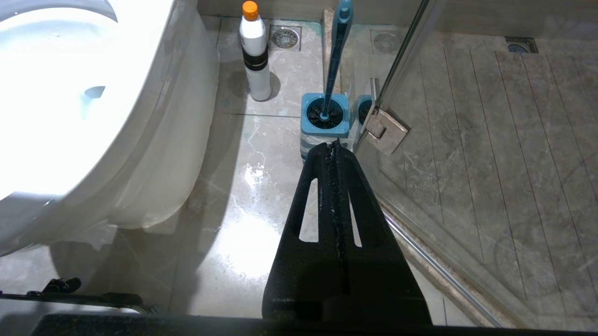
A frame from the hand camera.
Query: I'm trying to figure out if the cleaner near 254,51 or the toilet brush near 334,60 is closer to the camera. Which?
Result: the toilet brush
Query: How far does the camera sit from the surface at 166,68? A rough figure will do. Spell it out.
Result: forty-two centimetres
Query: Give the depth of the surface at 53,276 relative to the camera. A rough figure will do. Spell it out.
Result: sixty-four centimetres
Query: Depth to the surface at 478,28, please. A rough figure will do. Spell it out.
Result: twenty-nine centimetres
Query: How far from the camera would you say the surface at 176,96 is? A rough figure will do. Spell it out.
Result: sixty-one centimetres
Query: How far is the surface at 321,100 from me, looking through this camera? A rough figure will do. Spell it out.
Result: sixty-six centimetres
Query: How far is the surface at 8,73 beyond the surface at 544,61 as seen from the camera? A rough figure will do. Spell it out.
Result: nineteen centimetres
